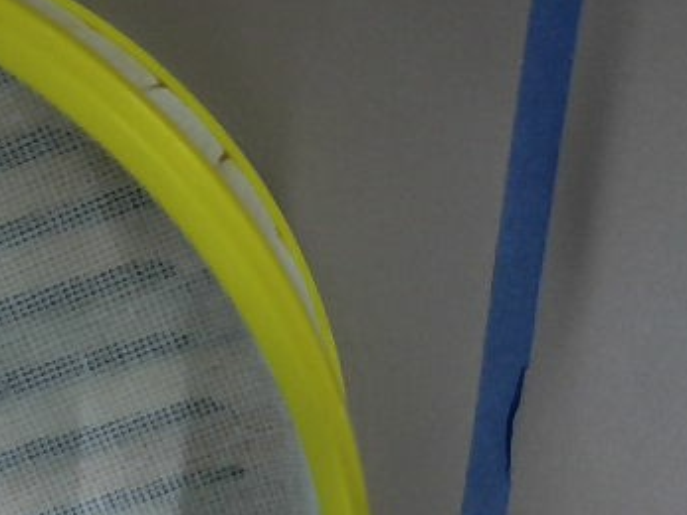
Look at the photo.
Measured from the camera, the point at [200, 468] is 17.3 centimetres away.
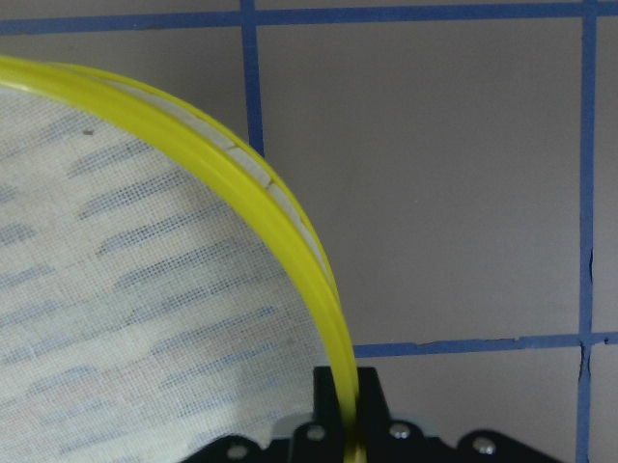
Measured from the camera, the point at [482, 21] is 30.4 centimetres away.
